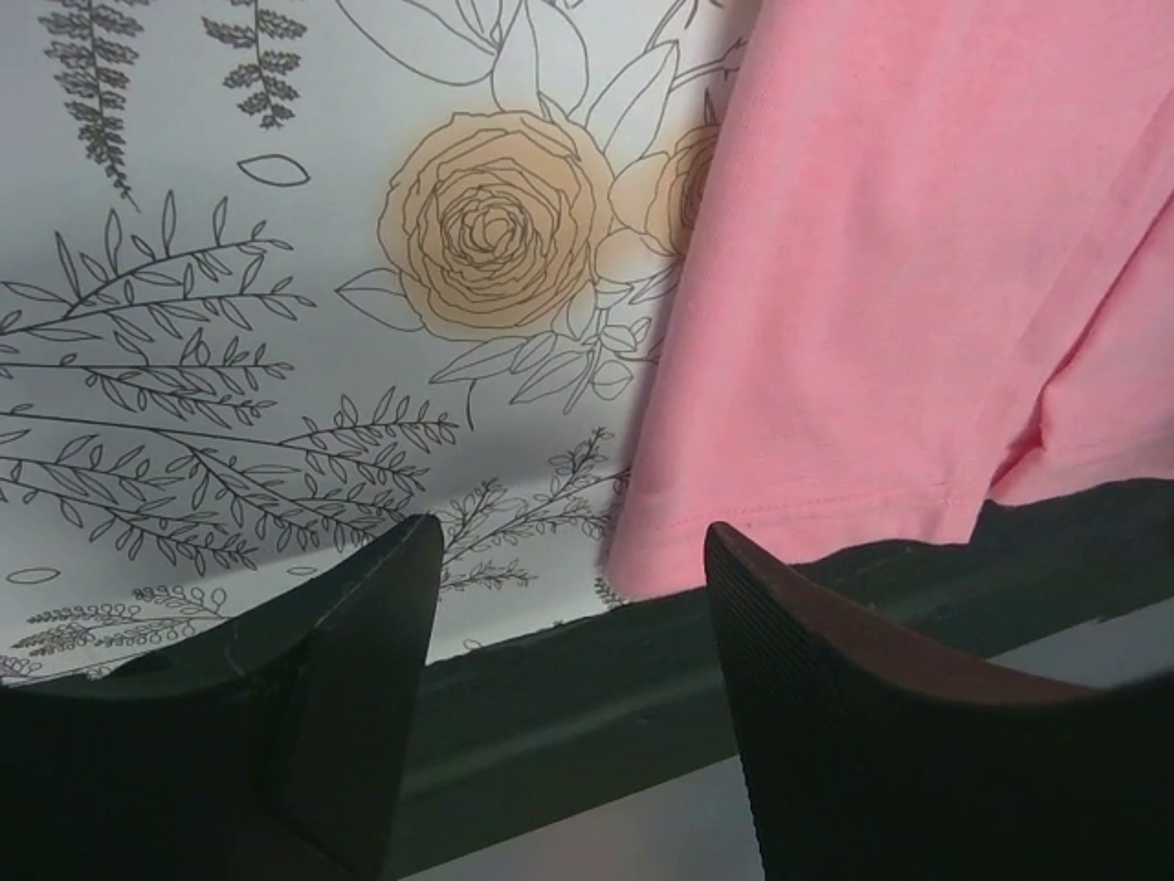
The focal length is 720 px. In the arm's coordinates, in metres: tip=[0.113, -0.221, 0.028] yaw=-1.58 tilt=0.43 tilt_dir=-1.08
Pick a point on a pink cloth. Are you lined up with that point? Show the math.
Pink cloth: at (923, 322)
Where the gripper would land: (539, 484)
Offset right in the image ≈ 0.093 m
Offset up in the image ≈ 0.026 m
Image right, in the arm's axes = (cos(yaw), sin(yaw)) = (cos(-1.58), sin(-1.58)) = (-0.009, -1.000)
Image up, in the arm's axes = (-sin(yaw), cos(yaw)) = (1.000, -0.009)
Move = offset right × image right + offset up × image up = 0.093 × (-0.009, -1.000) + 0.026 × (1.000, -0.009) = (0.025, -0.093) m
Goal = tip + move = (0.113, -0.221) + (0.025, -0.093) = (0.138, -0.314) m
Length of the move = √(0.025² + (-0.093)²) = 0.096 m
Lined up (within 0.02 m)? 0.096 ≥ 0.02, so no
